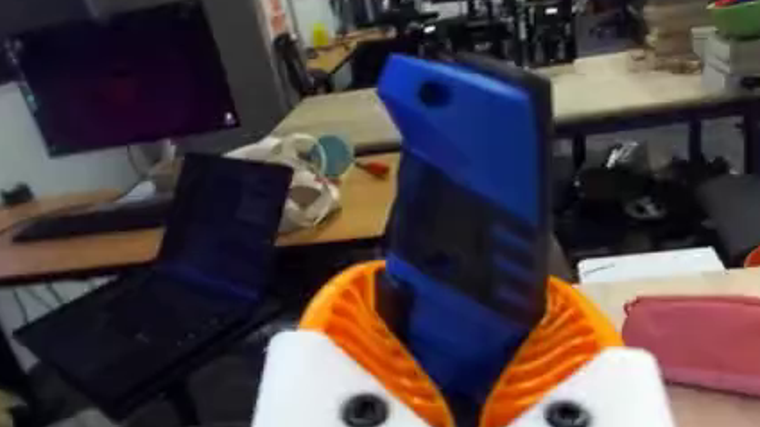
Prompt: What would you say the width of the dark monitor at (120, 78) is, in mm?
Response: Around 324 millimeters.

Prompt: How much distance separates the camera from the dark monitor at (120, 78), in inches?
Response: Around 64.8 inches.

